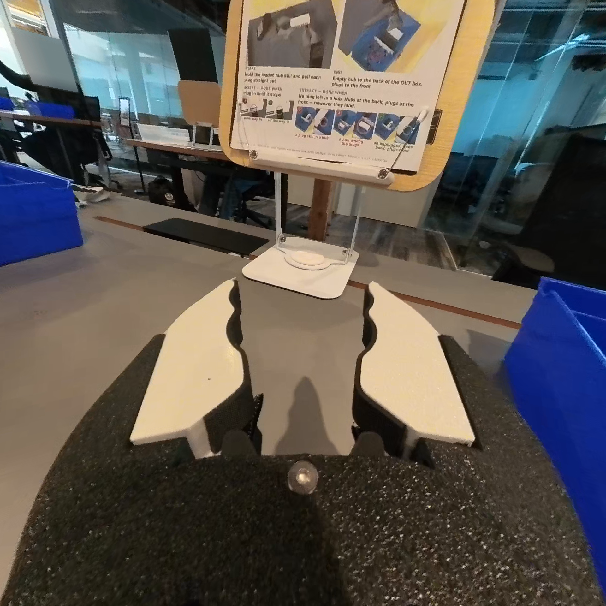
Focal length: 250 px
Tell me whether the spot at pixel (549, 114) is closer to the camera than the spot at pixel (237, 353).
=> No
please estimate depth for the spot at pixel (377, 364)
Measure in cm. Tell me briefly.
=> Roughly 7.8 centimetres.
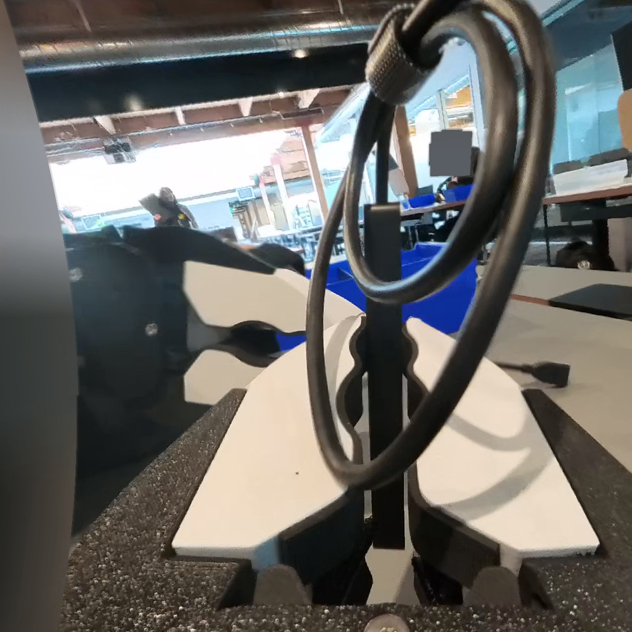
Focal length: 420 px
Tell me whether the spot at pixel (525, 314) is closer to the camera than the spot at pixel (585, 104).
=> Yes
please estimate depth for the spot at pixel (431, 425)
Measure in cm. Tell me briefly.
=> Roughly 5.9 centimetres.
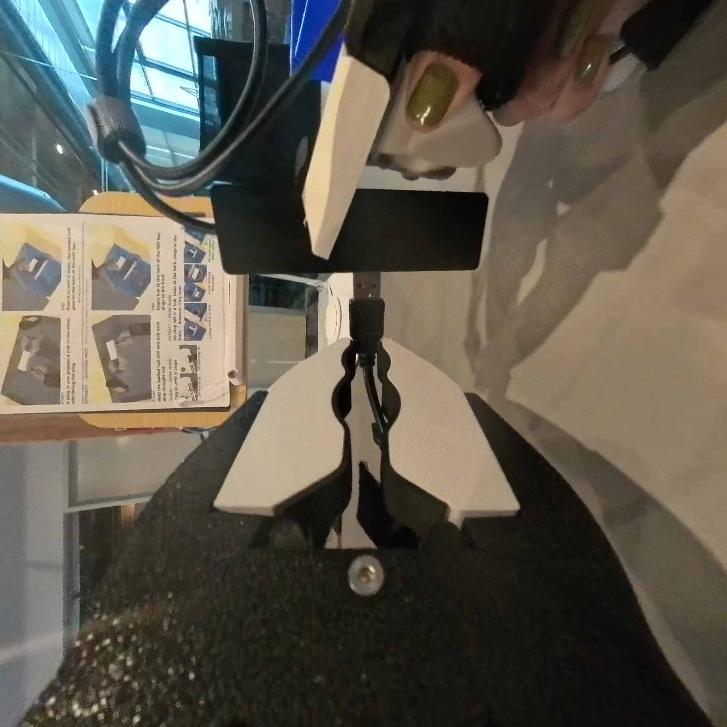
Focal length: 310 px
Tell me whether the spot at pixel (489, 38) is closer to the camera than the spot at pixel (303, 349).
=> Yes
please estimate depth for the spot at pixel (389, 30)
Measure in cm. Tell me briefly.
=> Roughly 7.6 centimetres.
